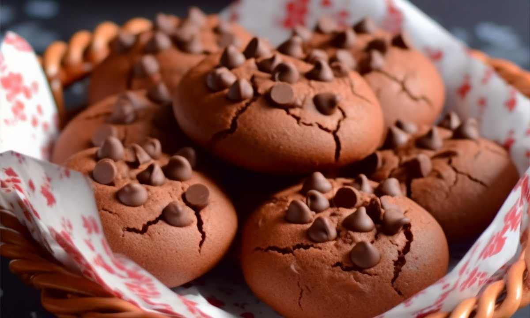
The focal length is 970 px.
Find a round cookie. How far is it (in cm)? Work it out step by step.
Pixel: (276, 111)
Opposite edges: (175, 95), (381, 128)
Size in the image = √((381 - 175)² + (128 - 95)²) = 209 px
True size ≈ 6.8 cm
Depth = focal length × true size / size in the image = 970 × 6.8 / 209 = 31.6 cm
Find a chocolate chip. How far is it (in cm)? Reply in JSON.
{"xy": [358, 221], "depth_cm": 29.5}
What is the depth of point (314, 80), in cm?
32.6
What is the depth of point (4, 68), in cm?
35.7
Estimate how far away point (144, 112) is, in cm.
34.4
